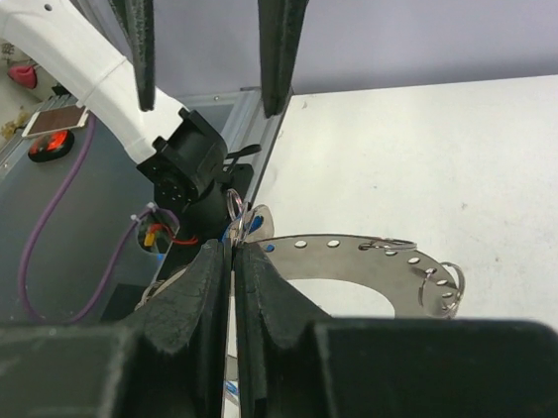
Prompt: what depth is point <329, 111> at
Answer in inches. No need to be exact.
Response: I'd say 25 in.

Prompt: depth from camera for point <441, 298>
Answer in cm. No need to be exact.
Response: About 18 cm from the camera.

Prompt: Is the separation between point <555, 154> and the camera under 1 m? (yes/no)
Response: yes

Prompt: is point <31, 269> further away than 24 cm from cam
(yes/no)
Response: yes

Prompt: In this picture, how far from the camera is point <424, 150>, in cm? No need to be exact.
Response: Roughly 55 cm.

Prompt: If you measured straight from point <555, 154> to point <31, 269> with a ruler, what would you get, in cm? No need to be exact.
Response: That's roughly 67 cm.

